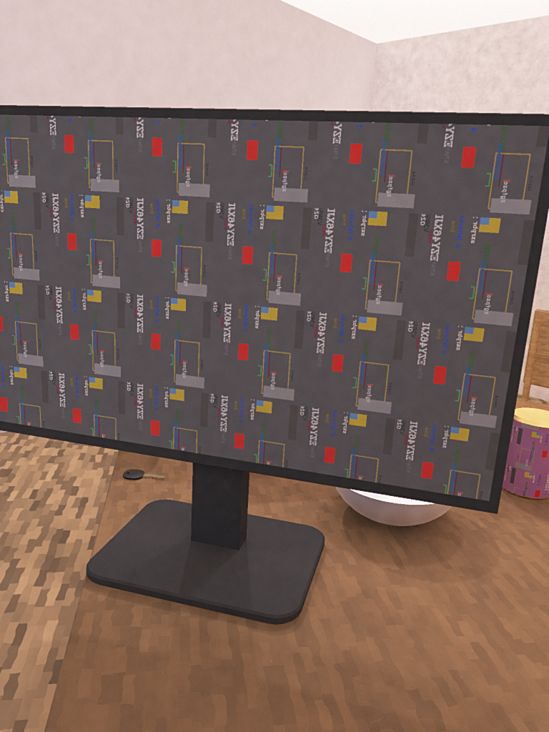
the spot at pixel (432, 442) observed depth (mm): 536
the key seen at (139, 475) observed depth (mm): 805
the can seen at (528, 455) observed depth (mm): 791
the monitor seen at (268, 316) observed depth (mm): 549
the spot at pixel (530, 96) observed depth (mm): 3950
